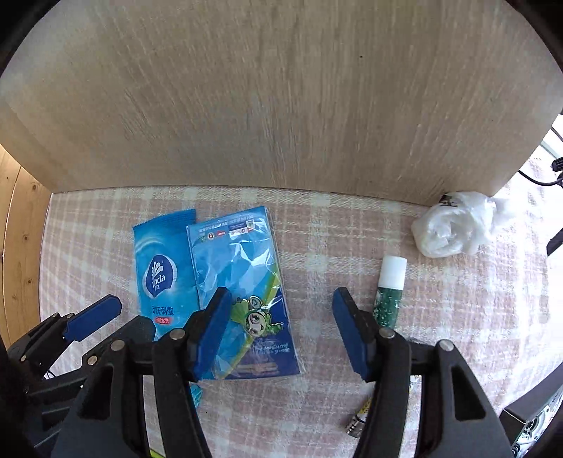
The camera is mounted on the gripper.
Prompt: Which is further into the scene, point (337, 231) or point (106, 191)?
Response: point (106, 191)

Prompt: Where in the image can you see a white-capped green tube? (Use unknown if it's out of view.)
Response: (389, 289)

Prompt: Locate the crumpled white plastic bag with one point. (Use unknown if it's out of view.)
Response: (454, 224)

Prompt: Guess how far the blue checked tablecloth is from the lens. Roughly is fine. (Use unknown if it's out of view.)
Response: unknown

